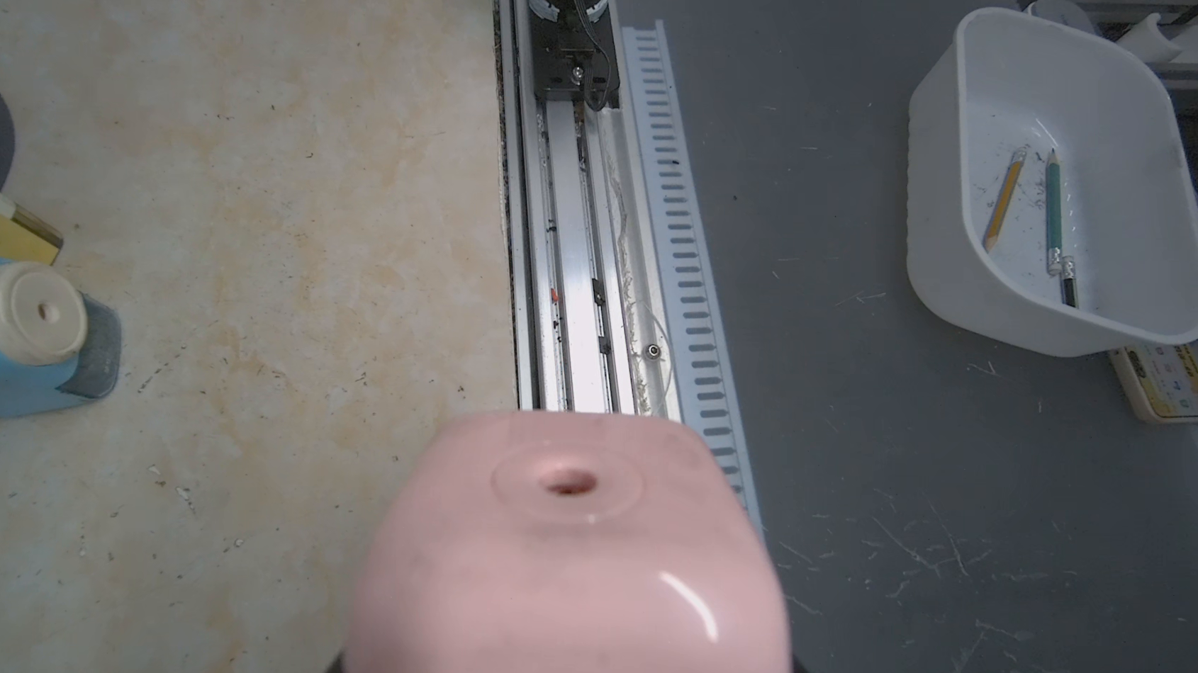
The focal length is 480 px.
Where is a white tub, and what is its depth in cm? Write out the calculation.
Location: (1031, 83)
Endpoints: (1060, 25), (1060, 355)
Span in the image = 355 - 25 = 330 px
Physical span: about 25.9 cm
Distance from the camera = focal length * physical span / span in the image = 480 * 25.9 / 330 = 37.7 cm
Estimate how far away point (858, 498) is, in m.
0.313
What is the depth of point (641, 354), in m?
0.329
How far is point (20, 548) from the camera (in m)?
0.266
